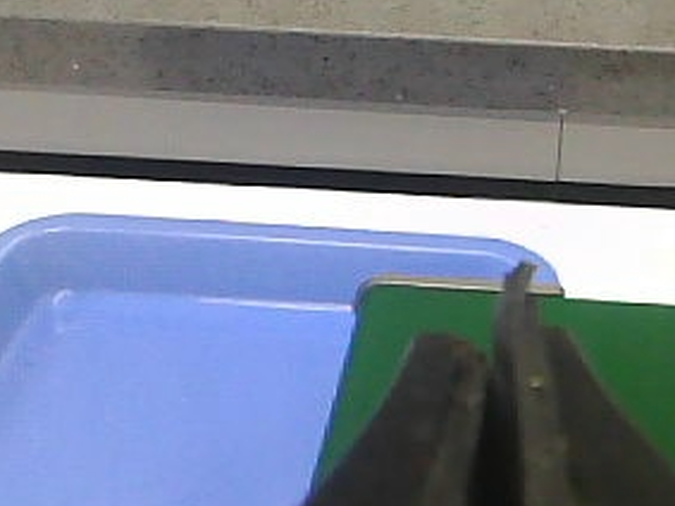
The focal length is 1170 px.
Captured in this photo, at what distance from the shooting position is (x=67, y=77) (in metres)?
0.627

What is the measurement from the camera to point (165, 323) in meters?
0.549

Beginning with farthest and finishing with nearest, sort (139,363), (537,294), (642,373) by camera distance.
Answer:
(139,363) > (537,294) > (642,373)

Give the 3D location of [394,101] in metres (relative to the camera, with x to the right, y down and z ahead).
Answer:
(0.029, -0.078, 0.602)

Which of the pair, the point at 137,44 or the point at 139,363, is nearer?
the point at 139,363

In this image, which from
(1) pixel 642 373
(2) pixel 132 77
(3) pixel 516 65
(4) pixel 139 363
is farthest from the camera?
(2) pixel 132 77

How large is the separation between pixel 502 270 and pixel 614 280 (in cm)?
7.0

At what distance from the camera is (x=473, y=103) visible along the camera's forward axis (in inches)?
23.41

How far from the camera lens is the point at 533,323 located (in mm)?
116

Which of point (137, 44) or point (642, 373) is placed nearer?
point (642, 373)

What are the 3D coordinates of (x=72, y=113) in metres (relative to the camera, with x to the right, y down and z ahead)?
(-0.139, -0.075, 0.641)

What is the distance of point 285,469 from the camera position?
473 mm

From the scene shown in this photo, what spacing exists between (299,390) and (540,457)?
420mm

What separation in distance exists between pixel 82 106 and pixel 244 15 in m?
0.103

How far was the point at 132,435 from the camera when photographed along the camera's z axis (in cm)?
49.3

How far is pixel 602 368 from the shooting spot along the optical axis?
413 mm

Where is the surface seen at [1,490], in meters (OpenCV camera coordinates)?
(-0.124, 0.087, 0.473)

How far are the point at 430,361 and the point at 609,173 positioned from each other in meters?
0.521

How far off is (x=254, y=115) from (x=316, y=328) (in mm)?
140

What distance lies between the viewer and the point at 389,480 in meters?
0.090

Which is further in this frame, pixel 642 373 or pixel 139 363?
pixel 139 363

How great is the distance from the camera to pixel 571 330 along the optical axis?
0.431 meters

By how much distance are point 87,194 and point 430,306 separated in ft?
0.873
